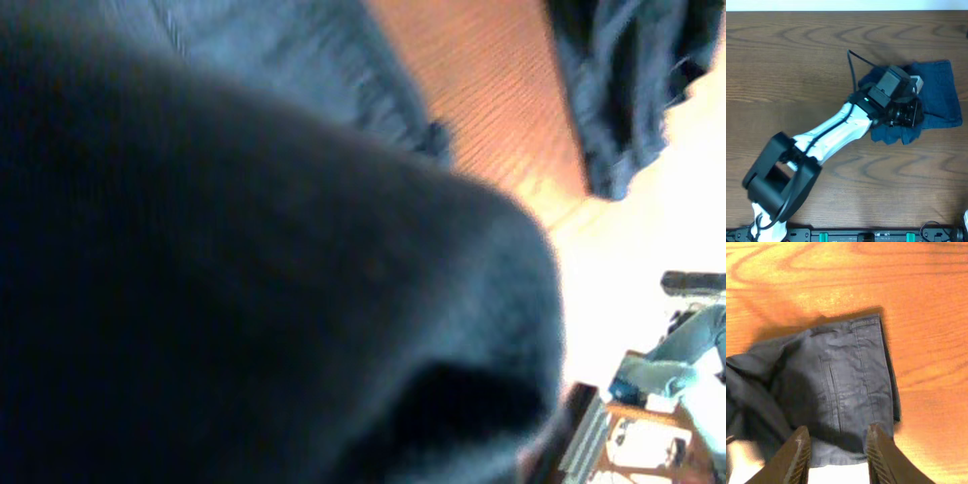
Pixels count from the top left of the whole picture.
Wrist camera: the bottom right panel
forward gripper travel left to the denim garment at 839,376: 277 mm
